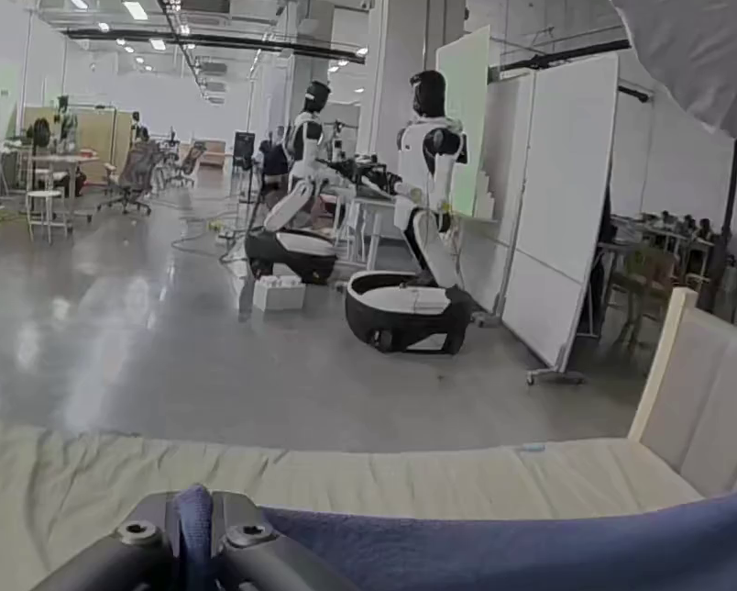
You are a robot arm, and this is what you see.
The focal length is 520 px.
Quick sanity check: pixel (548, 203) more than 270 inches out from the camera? no
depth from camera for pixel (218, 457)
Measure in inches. 35.5 inches
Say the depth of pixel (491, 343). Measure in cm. 344.0 centimetres
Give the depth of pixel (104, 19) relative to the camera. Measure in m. 6.058 metres
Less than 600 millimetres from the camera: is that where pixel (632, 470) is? no
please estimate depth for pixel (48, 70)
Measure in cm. 563.3 centimetres
